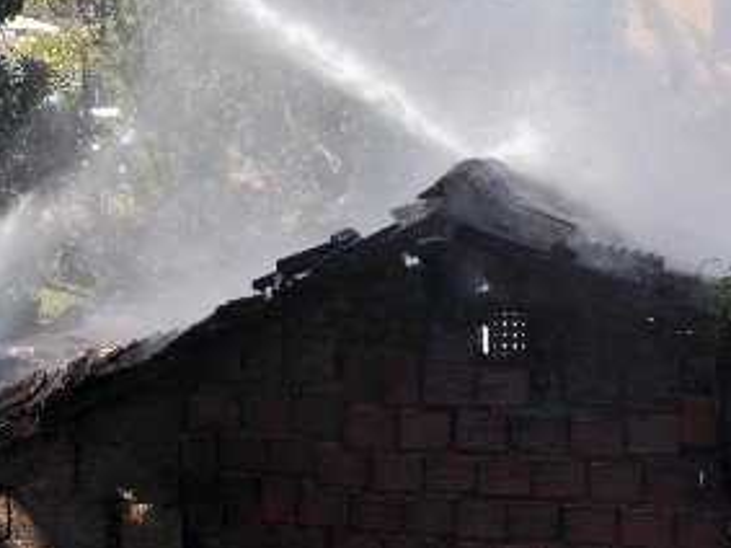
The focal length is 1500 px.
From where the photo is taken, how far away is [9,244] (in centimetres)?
1430

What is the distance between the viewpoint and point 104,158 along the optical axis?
20916 mm

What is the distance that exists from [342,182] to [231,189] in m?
1.69

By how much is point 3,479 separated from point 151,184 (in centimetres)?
1647

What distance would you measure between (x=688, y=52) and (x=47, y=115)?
13.2 meters

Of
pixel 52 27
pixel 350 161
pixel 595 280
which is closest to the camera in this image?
pixel 595 280

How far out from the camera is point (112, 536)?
5.00 metres

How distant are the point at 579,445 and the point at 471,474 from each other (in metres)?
0.36

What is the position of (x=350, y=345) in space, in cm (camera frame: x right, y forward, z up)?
(-5, 487, -23)

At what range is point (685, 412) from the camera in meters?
4.65

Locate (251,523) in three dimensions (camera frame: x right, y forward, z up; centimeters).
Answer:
(-37, 496, -81)

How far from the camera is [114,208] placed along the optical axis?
69.6 ft

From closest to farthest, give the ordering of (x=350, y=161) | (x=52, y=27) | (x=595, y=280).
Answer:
(x=595, y=280) → (x=350, y=161) → (x=52, y=27)

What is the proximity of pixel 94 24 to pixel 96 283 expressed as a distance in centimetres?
454

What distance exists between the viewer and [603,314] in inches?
183

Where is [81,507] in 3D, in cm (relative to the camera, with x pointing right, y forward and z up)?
(-94, 499, -77)

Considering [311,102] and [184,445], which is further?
[311,102]

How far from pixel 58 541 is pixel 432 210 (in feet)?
5.49

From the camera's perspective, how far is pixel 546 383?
4743mm

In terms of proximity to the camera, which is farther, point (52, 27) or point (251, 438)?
point (52, 27)

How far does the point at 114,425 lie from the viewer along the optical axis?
496cm

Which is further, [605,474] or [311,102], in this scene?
[311,102]

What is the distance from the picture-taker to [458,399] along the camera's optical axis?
480cm
